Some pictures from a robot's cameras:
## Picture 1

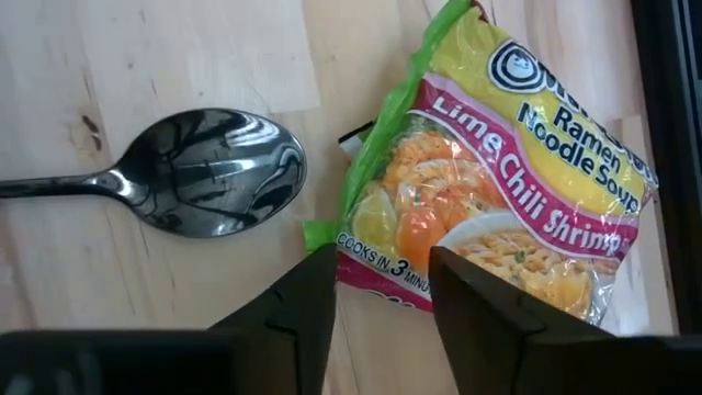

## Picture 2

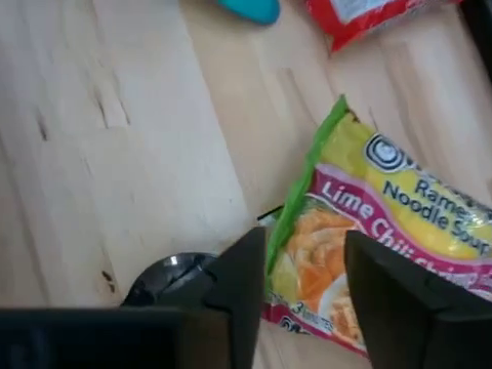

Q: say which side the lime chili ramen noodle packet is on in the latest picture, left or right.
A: right
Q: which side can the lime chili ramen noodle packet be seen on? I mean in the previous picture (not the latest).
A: right
